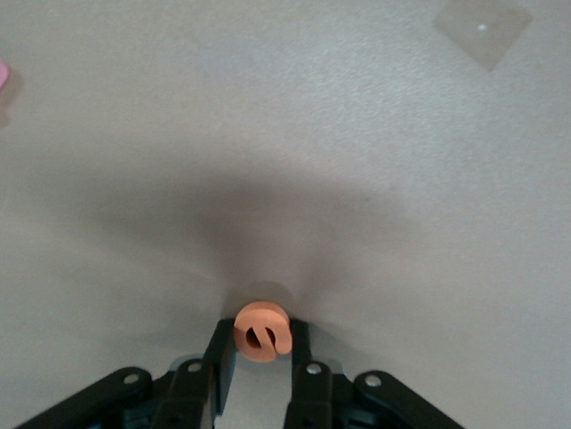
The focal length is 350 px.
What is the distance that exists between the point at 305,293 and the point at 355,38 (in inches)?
4.26

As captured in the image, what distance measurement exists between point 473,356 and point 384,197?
0.087 meters

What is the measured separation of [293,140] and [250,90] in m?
0.026

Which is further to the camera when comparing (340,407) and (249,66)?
(249,66)

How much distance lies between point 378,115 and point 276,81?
0.142 feet

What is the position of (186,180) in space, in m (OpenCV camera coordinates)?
(-0.042, -0.014, 0.148)

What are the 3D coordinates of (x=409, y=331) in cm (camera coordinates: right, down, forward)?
(5.7, 5.4, 15.7)

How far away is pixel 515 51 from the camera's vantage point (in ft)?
0.440

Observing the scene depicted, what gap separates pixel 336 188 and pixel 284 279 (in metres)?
0.046

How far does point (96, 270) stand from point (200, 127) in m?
0.081

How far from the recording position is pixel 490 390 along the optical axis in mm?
161

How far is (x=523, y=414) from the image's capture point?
163 millimetres

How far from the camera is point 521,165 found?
14.2 cm

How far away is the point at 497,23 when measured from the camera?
133 mm

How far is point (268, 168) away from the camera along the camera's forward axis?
146mm

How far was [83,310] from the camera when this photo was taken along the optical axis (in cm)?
16.0

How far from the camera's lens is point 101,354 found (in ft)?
0.539

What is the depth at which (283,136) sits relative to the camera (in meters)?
0.143

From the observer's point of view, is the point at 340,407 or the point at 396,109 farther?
the point at 396,109

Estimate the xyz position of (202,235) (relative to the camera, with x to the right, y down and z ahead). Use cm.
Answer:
(-3.6, 0.9, 15.2)
